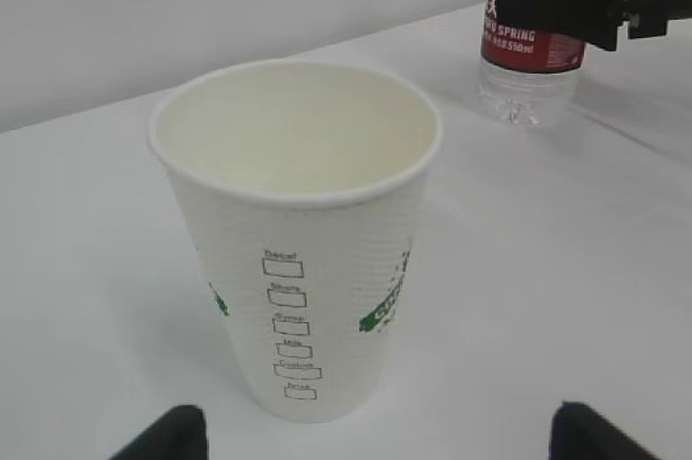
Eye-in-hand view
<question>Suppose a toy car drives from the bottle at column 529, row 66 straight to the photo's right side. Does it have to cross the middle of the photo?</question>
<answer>no</answer>
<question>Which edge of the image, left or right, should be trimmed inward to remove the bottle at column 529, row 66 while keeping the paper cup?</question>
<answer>right</answer>
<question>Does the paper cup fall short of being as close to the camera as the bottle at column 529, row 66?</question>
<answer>no</answer>
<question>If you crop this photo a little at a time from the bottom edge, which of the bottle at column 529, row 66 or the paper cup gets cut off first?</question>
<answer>the paper cup</answer>
